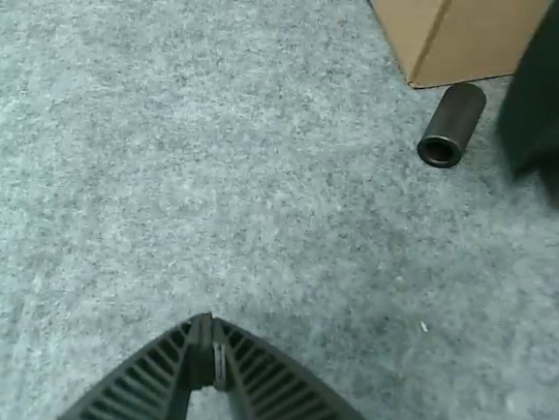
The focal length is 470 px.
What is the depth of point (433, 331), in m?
0.172
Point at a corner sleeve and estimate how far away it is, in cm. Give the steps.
Pixel: (451, 124)
Endpoints: (432, 166), (472, 85)
Apparent size = √((472 - 432)² + (166 - 85)²) = 90 px
Real size ≈ 3.9 cm
Distance = focal length · real size / apparent size = 470 · 3.9 / 90 = 20.4 cm
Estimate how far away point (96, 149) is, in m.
0.205
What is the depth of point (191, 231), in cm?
18.9
